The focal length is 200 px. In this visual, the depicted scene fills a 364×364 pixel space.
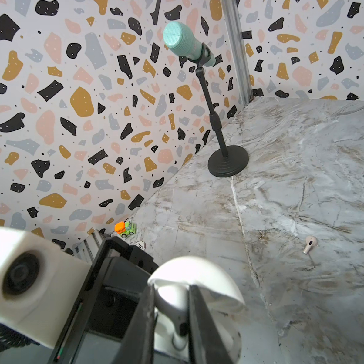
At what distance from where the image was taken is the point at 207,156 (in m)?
0.658

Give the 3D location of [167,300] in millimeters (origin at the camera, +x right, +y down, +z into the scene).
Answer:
(-6, 47, 87)

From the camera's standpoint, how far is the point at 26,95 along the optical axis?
442 millimetres

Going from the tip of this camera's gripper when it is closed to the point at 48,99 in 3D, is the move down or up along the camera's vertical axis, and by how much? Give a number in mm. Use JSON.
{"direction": "up", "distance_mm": 234}

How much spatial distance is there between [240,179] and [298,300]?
0.275m

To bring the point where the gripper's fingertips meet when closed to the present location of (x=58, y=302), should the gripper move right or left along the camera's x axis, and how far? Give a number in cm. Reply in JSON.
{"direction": "left", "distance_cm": 7.3}

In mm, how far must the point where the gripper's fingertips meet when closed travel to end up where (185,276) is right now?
11

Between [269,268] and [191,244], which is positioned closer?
[269,268]

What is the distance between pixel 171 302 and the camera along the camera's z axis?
0.282 feet

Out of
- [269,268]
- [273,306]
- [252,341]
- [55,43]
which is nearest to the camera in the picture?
[252,341]

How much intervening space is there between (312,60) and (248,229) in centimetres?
51.2

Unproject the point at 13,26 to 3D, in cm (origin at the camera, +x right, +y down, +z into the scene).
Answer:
(-34.7, -30.0, 39.8)

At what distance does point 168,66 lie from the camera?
619mm

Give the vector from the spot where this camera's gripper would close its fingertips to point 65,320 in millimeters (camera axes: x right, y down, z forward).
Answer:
(-73, 38, 41)

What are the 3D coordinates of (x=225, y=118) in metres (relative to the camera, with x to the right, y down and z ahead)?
(0.169, -0.235, 0.818)

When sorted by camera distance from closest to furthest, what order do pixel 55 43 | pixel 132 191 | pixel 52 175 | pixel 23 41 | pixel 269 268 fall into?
pixel 269 268
pixel 23 41
pixel 55 43
pixel 52 175
pixel 132 191

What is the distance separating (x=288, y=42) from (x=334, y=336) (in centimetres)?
67.8

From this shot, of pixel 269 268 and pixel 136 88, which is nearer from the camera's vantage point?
pixel 269 268

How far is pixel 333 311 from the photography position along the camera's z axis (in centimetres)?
30.1

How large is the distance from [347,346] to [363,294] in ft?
0.234

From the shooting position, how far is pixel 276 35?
24.75 inches

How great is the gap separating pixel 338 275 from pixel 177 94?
582 millimetres

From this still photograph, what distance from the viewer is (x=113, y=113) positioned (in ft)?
1.848

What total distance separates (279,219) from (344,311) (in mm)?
161

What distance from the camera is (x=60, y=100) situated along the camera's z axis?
0.481 meters

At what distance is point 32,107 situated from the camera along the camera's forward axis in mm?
454

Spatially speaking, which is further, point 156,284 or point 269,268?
point 269,268
